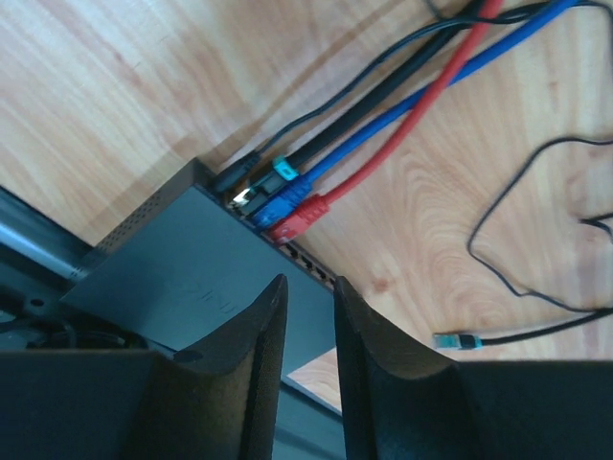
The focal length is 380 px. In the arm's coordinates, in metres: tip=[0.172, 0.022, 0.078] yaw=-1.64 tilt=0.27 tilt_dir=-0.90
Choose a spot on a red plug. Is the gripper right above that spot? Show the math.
Red plug: pixel (313, 206)
Spot straight below the gripper: (289, 207)
Offset right in the picture ≈ 0.013 m
Offset up in the picture ≈ -0.001 m
Picture right, in the arm's axes = (cos(yaw), sin(yaw)) = (cos(-1.64), sin(-1.64)) = (-0.069, -0.998)
Picture up, in the arm's axes = (-sin(yaw), cos(yaw)) = (0.998, -0.069)
Move = offset right × picture right + offset up × picture up = 0.013 × (-0.069, -0.998) + (-0.001) × (0.998, -0.069) = (-0.002, -0.013) m
New position = tip + move = (0.172, 0.022) + (-0.002, -0.013) = (0.170, 0.009) m
Distance to move = √((-0.002)² + (-0.013)²) = 0.013 m
Lined up (within 0.02 m)? 0.013 < 0.02, so yes
